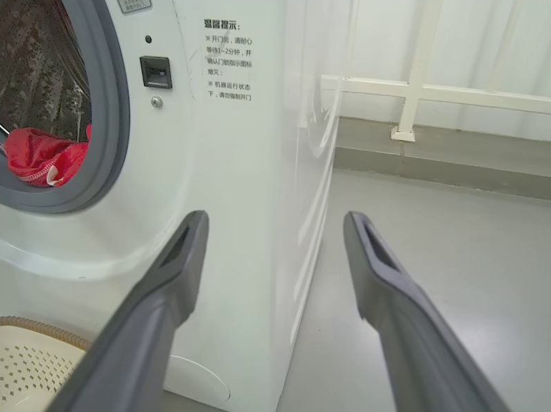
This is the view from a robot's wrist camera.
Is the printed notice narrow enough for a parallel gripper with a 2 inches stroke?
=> Yes
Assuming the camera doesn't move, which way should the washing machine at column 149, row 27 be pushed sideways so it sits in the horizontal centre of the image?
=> Right
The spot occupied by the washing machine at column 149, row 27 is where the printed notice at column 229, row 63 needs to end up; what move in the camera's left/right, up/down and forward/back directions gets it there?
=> Left 2.3 inches / up 1.4 inches / forward 0.9 inches
